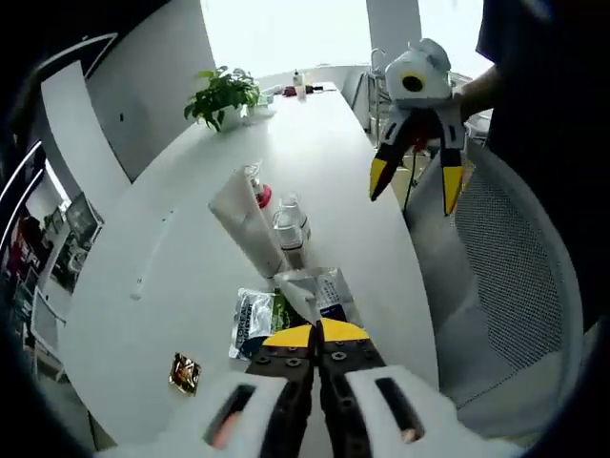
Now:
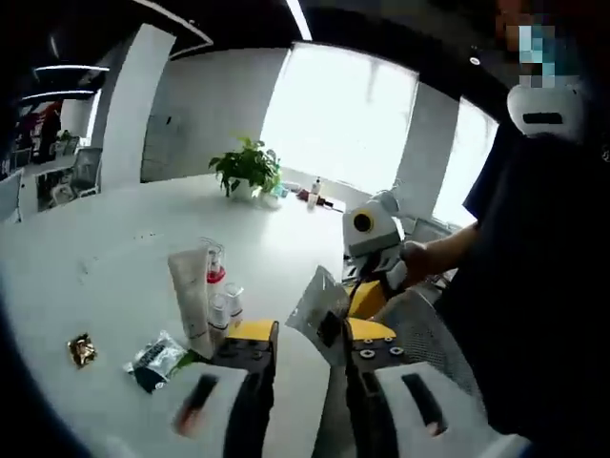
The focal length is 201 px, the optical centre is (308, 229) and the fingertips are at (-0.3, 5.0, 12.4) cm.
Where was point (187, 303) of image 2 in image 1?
[252, 243]
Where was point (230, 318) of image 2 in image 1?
[301, 230]
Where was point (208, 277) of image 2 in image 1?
[258, 202]
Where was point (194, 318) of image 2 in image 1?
[267, 253]
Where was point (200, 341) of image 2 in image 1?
[280, 273]
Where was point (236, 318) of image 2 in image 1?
[305, 227]
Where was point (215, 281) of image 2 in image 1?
[266, 203]
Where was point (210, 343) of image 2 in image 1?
[291, 270]
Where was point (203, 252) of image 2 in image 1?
[242, 177]
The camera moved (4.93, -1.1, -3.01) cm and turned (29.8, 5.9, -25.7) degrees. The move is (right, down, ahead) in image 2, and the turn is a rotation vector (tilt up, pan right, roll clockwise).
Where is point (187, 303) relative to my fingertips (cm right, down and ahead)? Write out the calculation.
In image 1: (252, 243)
Lens distortion: too large to triangulate
Estimated depth: about 21.5 cm
Right of the camera: about -15.9 cm
Down from the camera: about 9.8 cm
From the fingertips = (right, down, depth) - fingertips = (-15.9, 9.8, 21.5) - (-0.3, 5.0, 12.4) = (-15.6, 4.8, 9.1) cm
Between the fingers? no
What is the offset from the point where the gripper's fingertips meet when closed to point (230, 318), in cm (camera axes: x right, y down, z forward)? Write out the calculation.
In image 1: (301, 230)
Lens distortion: too large to triangulate
Estimated depth: about 25.6 cm
Right of the camera: about -11.4 cm
Down from the camera: about 12.9 cm
From the fingertips = (right, down, depth) - fingertips = (-11.4, 12.9, 25.6) - (-0.3, 5.0, 12.4) = (-11.1, 7.9, 13.2) cm
Between the fingers? no
